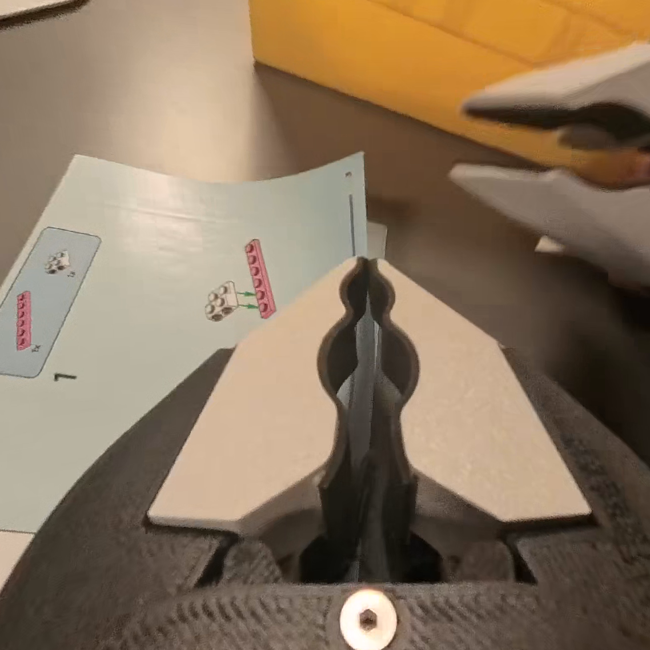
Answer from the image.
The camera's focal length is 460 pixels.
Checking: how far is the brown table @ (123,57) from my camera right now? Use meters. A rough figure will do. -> Somewhere near 0.22 m.
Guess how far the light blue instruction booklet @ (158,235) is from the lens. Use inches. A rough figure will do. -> The camera is 7 in from the light blue instruction booklet @ (158,235).
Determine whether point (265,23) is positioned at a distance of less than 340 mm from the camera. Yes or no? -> Yes
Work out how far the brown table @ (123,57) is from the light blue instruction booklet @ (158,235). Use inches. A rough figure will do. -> I get 4 in.
